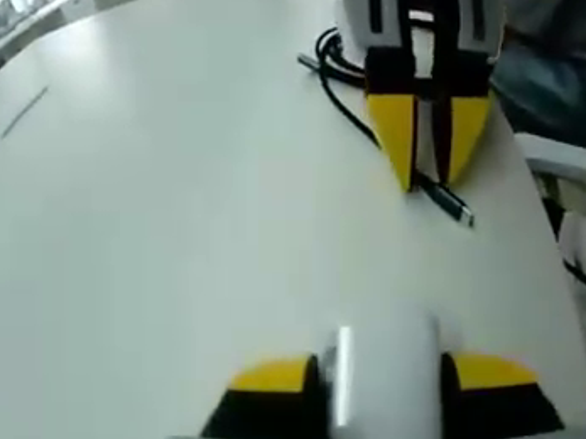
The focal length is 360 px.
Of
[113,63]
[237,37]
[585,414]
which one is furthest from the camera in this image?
[113,63]

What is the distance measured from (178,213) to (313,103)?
122mm

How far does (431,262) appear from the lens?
149 millimetres

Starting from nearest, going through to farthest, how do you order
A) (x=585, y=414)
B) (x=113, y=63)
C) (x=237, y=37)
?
(x=585, y=414)
(x=237, y=37)
(x=113, y=63)

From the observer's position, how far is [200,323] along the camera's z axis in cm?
15.3

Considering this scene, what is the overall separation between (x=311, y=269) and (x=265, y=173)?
2.82 inches

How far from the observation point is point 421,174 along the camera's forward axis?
0.570 ft

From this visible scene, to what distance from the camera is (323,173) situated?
198 mm

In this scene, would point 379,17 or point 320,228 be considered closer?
point 379,17

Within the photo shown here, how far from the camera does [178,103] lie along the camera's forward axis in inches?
11.19

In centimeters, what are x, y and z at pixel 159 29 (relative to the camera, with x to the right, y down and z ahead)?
(-21.8, -27.5, 46.0)

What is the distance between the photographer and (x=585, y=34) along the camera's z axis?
45.2 centimetres

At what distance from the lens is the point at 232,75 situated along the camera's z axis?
29.9 cm

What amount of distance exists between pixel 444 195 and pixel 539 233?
0.173 ft

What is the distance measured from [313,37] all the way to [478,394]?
343mm

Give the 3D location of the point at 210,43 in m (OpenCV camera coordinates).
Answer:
(-0.105, -0.198, 0.369)

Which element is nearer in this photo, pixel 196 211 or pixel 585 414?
pixel 585 414

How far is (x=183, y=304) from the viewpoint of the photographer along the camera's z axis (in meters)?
0.161

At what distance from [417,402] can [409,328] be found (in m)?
0.023

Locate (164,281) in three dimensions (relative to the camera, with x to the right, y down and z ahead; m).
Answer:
(-0.066, 0.031, 0.171)

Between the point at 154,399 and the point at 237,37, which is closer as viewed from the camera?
the point at 154,399

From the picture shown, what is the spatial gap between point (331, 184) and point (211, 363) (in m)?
0.110

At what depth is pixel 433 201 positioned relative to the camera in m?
0.170
